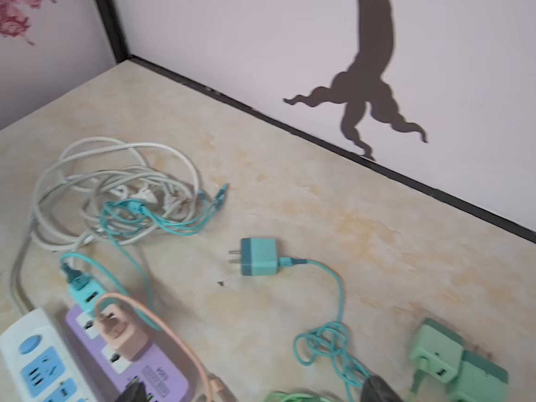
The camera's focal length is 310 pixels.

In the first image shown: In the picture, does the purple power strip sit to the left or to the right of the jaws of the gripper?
left
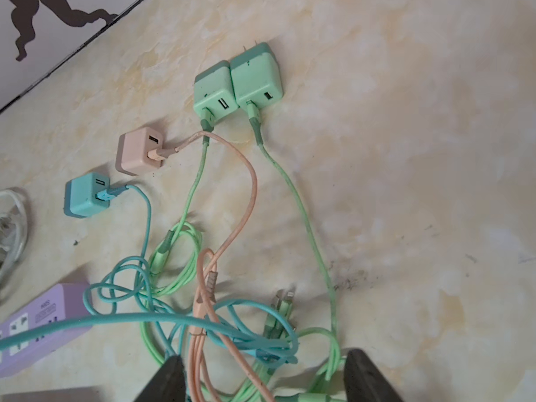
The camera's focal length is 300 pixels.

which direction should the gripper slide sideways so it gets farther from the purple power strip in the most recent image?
right
